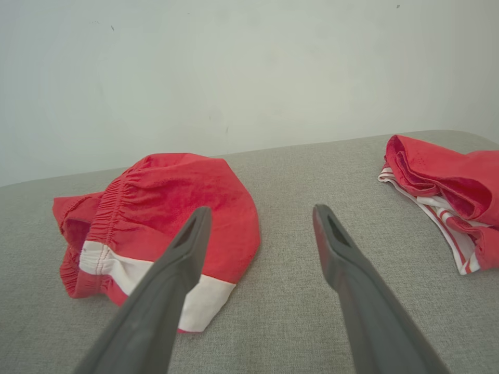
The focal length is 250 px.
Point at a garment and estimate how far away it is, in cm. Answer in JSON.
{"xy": [121, 222], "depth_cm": 20.1}
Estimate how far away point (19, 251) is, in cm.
29.1
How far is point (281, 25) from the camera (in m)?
0.50
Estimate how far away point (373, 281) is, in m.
0.07
